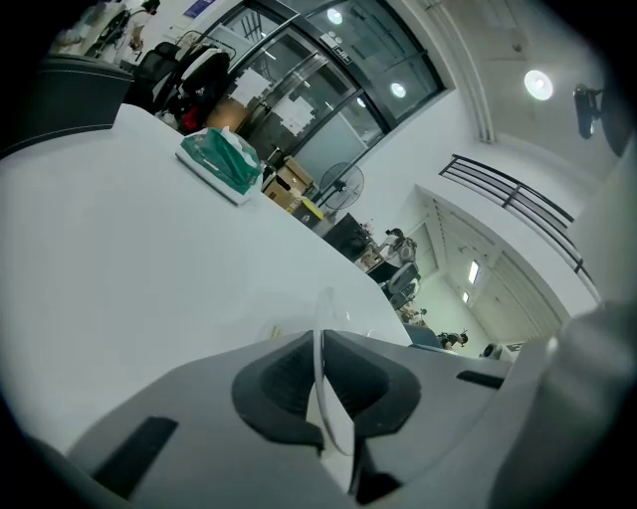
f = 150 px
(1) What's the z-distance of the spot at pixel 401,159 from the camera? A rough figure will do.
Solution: Looks like 8ft.
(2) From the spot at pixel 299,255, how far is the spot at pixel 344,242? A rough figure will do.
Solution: Somewhere around 7ft.
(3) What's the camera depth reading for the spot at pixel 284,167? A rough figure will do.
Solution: That's 6ft.
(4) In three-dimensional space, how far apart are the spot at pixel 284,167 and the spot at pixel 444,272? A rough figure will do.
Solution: Around 21ft.
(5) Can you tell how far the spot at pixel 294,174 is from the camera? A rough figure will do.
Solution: 7ft from the camera.
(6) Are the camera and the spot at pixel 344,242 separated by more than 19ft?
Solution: nope
